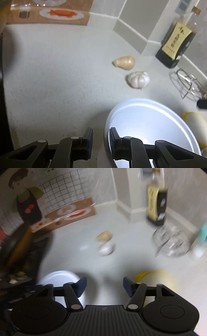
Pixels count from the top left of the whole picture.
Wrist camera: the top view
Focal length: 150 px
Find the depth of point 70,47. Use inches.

Looks like 15.5 in.

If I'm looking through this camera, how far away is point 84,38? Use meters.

It's 0.460 m away.

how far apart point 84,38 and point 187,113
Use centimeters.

36.8 cm

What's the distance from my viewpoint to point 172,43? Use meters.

Depth: 0.499 m.

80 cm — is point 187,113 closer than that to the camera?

yep

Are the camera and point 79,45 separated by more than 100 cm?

nope

